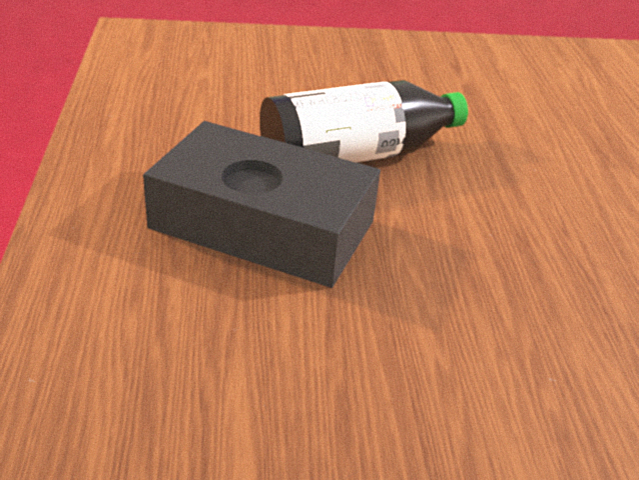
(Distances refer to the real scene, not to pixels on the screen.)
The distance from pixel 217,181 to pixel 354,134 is 13.4cm.
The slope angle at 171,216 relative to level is 90°.
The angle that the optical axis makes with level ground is 38°.
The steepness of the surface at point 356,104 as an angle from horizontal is 28°.
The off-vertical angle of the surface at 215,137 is 90°.
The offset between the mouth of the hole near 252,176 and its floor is 0.9cm.
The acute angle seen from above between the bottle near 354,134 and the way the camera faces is 64°.
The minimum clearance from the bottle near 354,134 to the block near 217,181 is 0.6cm.
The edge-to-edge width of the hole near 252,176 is 4.4cm.
